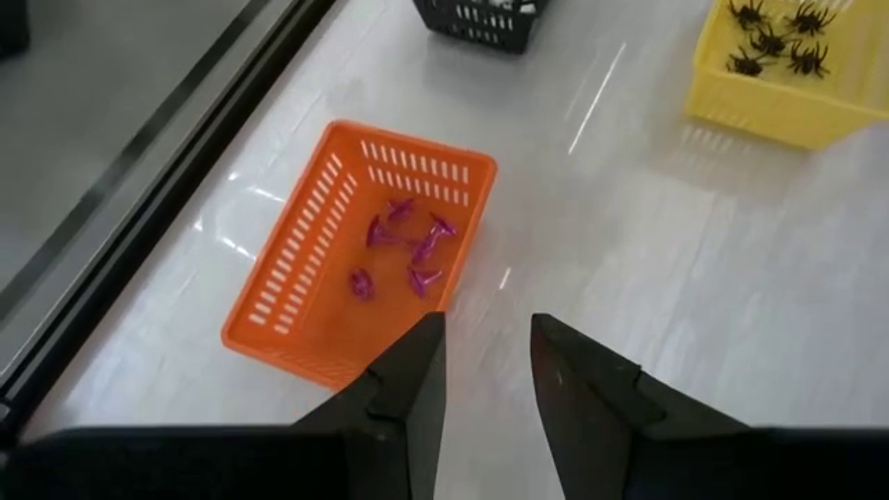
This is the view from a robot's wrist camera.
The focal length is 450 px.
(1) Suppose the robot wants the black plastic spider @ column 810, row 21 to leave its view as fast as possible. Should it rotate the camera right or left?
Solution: left
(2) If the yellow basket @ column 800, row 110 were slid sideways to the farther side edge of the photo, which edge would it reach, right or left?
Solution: left
